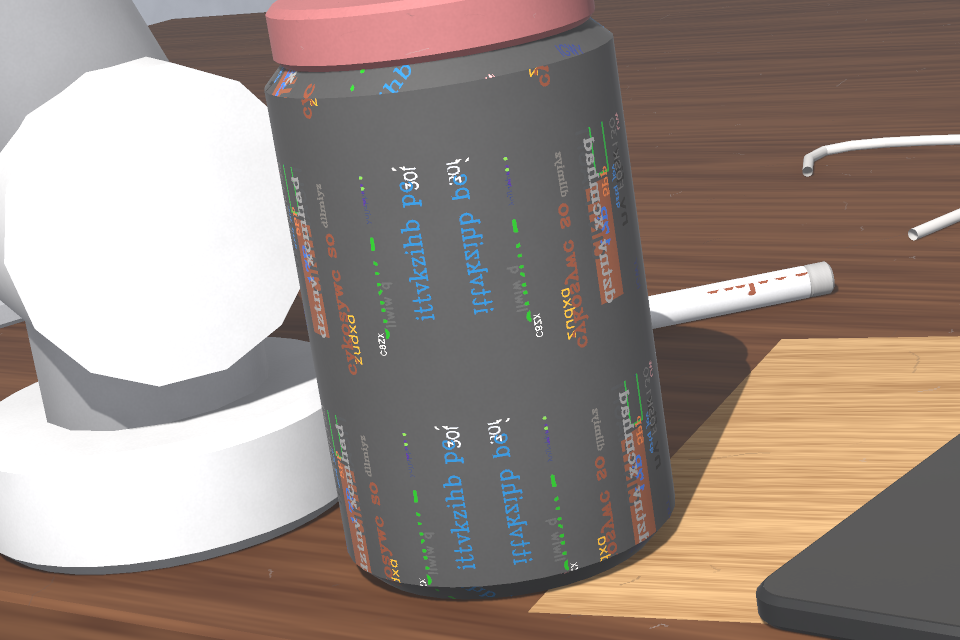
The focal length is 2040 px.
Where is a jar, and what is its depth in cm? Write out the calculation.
Pixel: (471, 288)
Edges: (304, 310), (643, 265)
Apparent size = √((643 - 304)² + (310 - 265)²) = 342 px
Real size ≈ 8.5 cm
Depth = focal length × real size / apparent size = 2040 × 8.5 / 342 = 50.7 cm
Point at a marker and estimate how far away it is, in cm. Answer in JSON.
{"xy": [741, 294], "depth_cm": 71.3}
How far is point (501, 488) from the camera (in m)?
0.492
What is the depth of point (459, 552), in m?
0.498
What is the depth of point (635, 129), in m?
1.081
